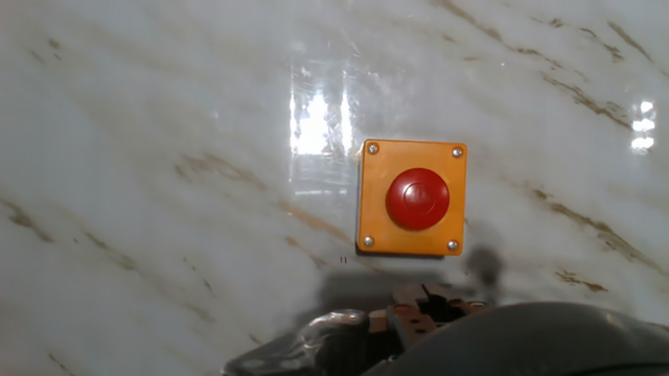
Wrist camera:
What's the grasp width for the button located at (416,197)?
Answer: roughly 1.6 inches
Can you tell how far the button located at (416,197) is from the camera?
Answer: roughly 12.2 inches
